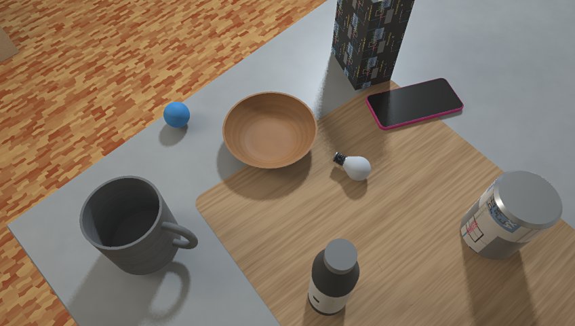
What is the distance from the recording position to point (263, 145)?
2.009ft

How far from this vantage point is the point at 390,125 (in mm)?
626

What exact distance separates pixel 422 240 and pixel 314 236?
0.473ft

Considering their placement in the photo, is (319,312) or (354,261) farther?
(319,312)

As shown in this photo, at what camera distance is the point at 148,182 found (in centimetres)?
47.6

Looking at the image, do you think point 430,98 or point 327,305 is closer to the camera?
point 327,305

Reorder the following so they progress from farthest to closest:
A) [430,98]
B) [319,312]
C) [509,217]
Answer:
[430,98], [319,312], [509,217]

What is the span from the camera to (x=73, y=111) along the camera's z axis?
5.737 ft

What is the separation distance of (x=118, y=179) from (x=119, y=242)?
0.335 feet

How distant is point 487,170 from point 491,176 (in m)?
0.012

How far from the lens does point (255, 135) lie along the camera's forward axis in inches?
24.47

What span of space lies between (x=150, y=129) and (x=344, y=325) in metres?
0.406

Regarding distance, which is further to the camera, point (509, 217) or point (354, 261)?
point (509, 217)

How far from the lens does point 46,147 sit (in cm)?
164.8

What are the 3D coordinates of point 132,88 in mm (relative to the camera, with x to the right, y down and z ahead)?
(-698, -335, 1816)

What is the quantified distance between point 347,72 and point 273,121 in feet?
0.518

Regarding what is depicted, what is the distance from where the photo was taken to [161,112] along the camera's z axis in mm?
1744

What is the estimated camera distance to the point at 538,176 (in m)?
0.460

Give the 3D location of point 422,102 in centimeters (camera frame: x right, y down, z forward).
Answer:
(21.7, -9.7, 65.0)

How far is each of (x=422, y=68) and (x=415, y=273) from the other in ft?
1.201

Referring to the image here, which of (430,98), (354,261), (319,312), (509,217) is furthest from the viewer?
(430,98)

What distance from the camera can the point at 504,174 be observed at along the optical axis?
0.465m

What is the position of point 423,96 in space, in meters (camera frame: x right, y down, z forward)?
(0.221, -0.108, 0.657)
